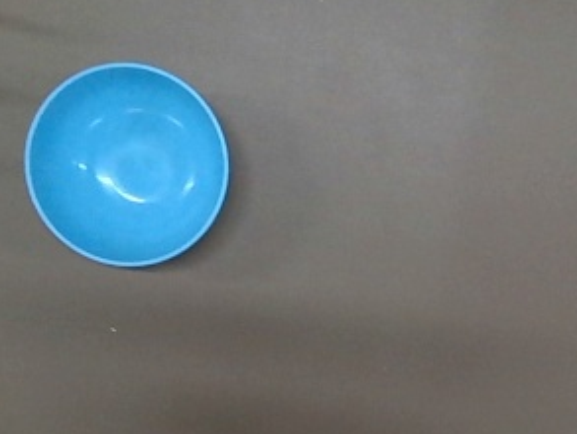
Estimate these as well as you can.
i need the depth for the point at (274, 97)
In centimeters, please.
56.5 centimeters
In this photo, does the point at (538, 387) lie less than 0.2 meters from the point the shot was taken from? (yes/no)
No
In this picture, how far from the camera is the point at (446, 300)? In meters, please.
0.569 meters
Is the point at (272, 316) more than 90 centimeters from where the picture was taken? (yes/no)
No
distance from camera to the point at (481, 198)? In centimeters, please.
56.4 centimeters
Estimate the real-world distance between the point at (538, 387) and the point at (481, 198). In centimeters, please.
15.3 centimeters
